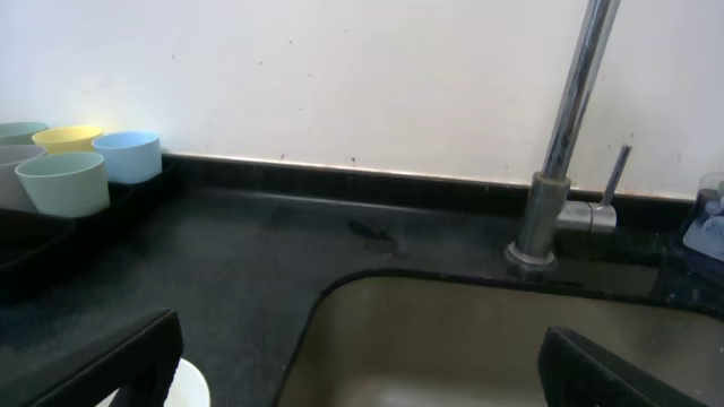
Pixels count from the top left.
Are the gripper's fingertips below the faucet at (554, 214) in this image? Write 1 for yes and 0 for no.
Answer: 1
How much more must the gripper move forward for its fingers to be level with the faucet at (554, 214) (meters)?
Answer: 0.26
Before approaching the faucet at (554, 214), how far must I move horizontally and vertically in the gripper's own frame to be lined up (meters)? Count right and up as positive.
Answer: 0.19, -0.11
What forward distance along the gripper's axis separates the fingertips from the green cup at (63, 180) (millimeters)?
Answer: 268
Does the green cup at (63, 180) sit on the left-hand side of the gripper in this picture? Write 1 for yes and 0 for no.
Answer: 1
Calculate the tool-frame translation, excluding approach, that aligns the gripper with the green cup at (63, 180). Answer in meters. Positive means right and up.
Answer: -0.31, -0.08
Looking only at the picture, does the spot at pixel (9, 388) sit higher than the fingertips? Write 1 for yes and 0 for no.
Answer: 0
